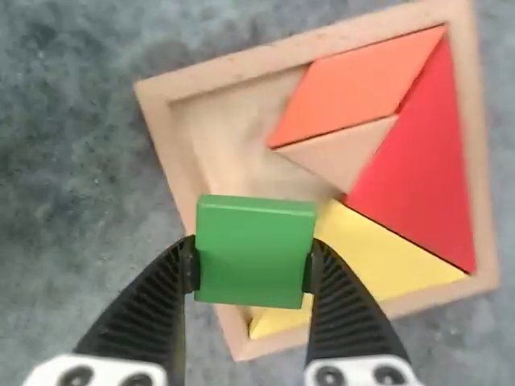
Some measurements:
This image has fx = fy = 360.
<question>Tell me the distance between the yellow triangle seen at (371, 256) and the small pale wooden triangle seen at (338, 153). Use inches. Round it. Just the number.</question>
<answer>2</answer>
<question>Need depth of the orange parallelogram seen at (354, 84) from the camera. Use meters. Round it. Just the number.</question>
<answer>0.13</answer>
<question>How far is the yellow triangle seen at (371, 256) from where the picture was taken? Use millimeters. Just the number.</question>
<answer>154</answer>
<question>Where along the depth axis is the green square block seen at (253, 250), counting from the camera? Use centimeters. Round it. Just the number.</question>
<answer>12</answer>
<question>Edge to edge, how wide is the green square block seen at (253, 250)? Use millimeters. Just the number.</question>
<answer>36</answer>
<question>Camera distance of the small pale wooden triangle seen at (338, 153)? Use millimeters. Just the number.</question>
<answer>139</answer>
